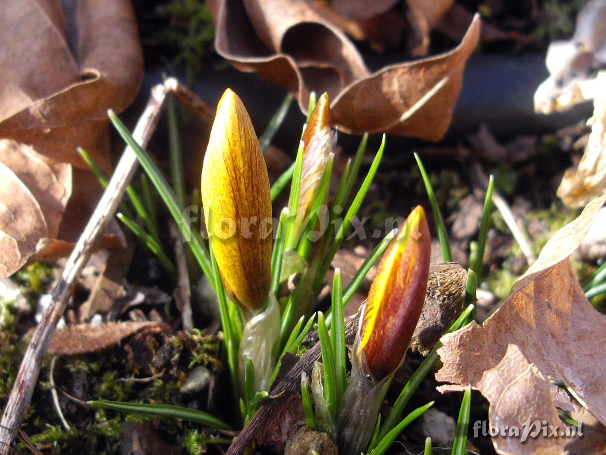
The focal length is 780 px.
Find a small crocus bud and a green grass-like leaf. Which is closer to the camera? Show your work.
Small crocus bud: pixel (237, 205), depth ≈ 10.6 cm
Green grass-like leaf: pixel (167, 198), depth ≈ 12.8 cm
Compare the depths: 10.6 < 12.8
Answer: small crocus bud
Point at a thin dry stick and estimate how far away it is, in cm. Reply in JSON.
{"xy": [183, 279], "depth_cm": 14.1}
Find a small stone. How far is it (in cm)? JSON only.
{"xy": [438, 427], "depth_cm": 12.6}
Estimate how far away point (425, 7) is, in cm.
16.9
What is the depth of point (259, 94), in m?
0.17
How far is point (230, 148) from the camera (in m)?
0.10
